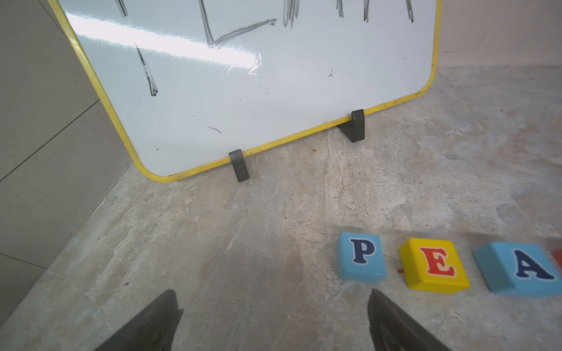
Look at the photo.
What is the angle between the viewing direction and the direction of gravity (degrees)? 39
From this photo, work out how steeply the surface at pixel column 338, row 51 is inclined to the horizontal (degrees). 62
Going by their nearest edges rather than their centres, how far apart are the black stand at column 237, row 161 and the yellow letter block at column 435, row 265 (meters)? 0.144
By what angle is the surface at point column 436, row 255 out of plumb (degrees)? 87
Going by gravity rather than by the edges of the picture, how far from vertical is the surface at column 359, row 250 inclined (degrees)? 90
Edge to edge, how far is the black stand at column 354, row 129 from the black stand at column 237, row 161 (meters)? 0.120
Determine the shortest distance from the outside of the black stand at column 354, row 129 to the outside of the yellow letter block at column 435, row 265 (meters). 0.115
